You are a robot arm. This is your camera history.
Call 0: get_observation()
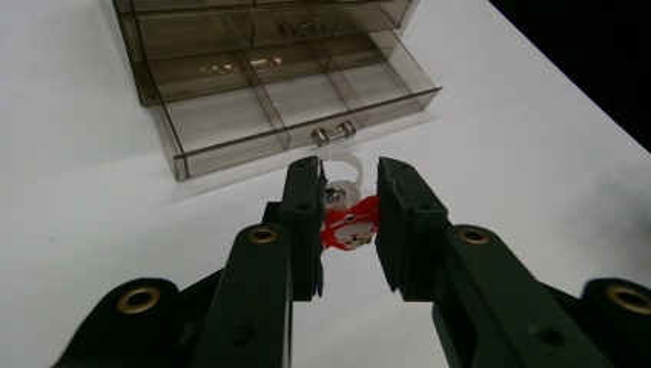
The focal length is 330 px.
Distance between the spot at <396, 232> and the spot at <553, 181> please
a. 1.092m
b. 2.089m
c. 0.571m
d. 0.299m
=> d
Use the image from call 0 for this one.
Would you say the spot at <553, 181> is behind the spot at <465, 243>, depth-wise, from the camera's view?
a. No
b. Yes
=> b
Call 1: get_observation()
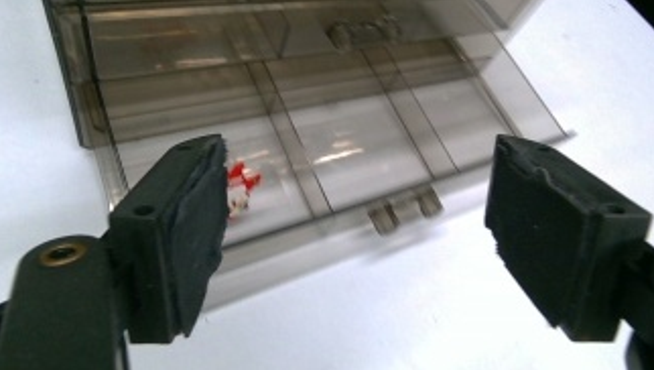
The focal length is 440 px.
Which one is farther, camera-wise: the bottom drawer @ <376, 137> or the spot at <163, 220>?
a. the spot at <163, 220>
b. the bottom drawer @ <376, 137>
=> b
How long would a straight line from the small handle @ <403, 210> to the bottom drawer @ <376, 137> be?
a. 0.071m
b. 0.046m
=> b
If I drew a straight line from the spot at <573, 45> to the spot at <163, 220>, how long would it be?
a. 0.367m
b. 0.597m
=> a
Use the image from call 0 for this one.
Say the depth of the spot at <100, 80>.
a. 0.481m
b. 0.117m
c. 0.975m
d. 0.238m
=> d
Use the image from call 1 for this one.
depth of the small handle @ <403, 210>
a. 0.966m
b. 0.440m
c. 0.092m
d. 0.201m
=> d
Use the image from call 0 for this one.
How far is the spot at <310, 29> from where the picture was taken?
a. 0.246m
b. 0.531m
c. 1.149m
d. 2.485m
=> a
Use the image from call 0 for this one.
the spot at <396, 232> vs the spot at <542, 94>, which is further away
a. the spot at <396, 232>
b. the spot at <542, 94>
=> b
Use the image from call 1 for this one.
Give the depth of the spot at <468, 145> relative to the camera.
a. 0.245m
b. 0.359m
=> a
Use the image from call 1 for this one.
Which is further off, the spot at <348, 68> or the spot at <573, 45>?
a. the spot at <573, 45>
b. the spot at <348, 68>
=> a
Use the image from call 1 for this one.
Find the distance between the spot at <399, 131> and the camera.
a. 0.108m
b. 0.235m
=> b
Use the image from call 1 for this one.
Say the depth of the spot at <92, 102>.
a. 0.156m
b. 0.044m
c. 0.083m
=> a
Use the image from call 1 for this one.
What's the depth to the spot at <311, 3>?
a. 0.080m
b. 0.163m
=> b
